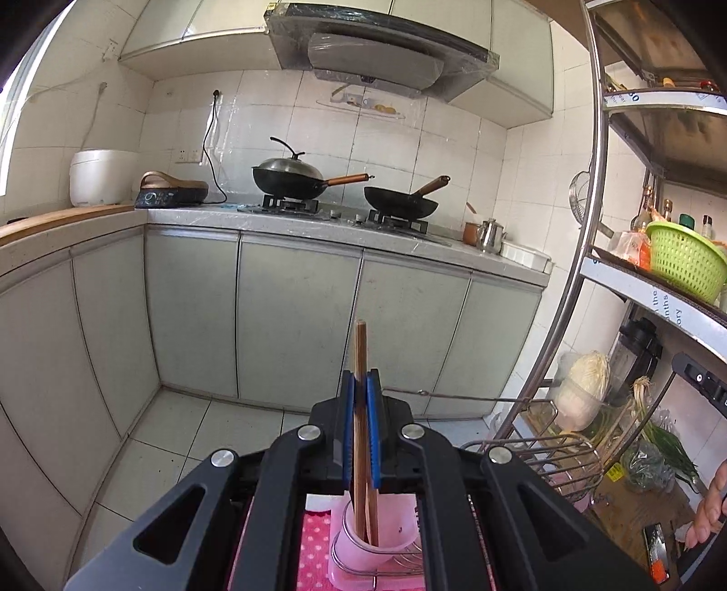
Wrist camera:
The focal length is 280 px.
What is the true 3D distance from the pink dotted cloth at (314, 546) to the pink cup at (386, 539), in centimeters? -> Approximately 16.7 centimetres.
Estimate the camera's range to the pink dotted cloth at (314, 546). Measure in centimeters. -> Approximately 25.4 centimetres.
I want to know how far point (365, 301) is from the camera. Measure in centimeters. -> Approximately 92.6 centimetres.
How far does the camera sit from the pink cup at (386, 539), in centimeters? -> Approximately 16.5 centimetres.
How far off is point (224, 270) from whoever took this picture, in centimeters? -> Approximately 82.8 centimetres.
